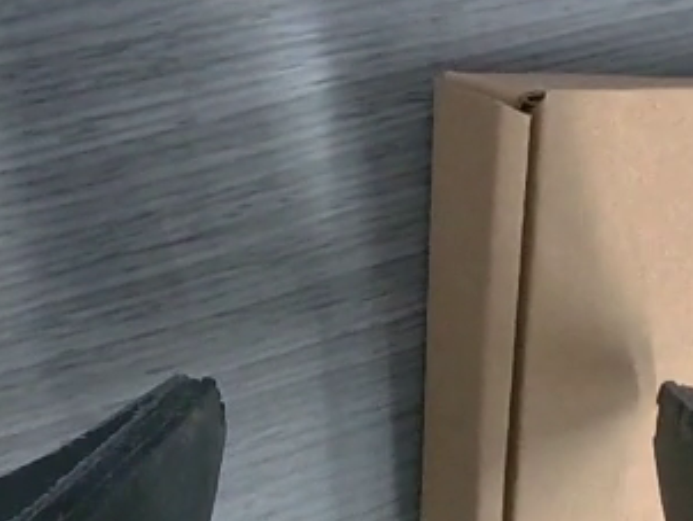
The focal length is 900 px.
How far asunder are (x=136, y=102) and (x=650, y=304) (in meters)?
0.09

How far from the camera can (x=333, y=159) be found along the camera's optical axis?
16.3 centimetres

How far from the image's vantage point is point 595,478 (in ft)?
0.51

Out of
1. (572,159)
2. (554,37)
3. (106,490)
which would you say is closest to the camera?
(106,490)

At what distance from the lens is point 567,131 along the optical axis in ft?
0.45

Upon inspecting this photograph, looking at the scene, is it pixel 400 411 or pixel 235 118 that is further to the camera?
pixel 400 411

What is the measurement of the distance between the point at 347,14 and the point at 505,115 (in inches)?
1.47

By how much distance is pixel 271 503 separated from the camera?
179 mm

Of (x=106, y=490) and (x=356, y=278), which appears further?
(x=356, y=278)

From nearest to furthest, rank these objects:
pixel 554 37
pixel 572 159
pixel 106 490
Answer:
pixel 106 490
pixel 572 159
pixel 554 37

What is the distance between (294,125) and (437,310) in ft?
0.14

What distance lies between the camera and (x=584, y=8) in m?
0.17

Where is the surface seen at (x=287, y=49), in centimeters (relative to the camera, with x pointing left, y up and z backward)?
(0.9, 3.5, -15.5)

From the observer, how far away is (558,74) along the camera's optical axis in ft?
0.54

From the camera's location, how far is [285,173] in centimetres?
16.1

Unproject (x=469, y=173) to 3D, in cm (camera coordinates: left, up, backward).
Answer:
(-2.0, 1.4, -14.8)

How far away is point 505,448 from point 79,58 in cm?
9.3

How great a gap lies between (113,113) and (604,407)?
9.5cm

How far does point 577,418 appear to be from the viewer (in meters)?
0.15

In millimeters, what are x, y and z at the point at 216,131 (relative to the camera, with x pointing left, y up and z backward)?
(21, 22, -156)

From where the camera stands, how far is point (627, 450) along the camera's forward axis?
156 millimetres

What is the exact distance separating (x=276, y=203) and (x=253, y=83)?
0.069 ft
